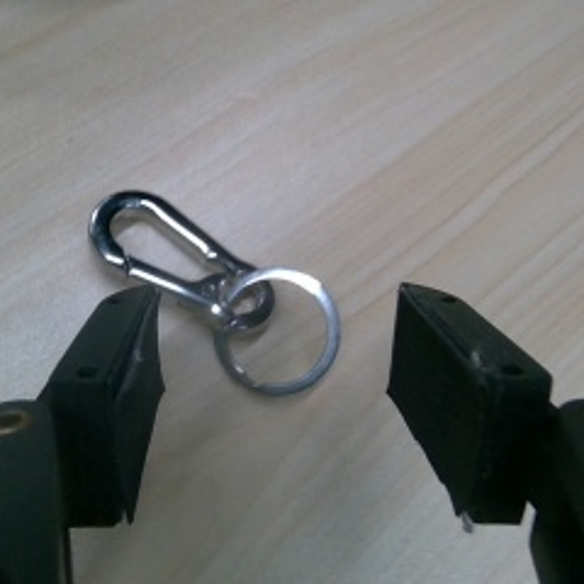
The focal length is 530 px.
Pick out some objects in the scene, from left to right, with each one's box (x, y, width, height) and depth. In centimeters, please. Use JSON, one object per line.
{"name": "silver metal carabiner", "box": [88, 192, 187, 139], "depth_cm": 12.9}
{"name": "silver key ring", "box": [214, 268, 127, 129], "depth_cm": 13.7}

